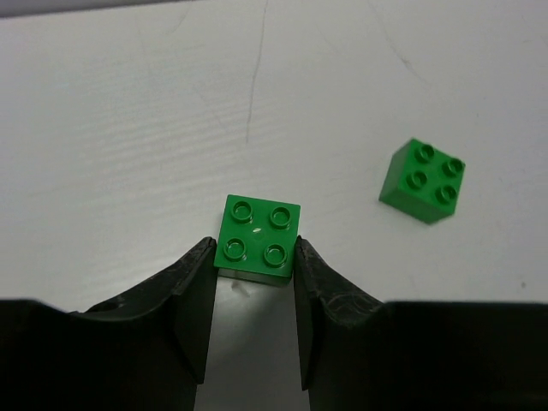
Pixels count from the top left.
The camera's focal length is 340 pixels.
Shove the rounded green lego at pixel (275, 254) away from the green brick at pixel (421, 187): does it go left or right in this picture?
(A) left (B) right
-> (A)
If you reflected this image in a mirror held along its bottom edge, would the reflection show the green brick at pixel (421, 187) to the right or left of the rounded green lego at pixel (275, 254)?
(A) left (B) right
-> (B)
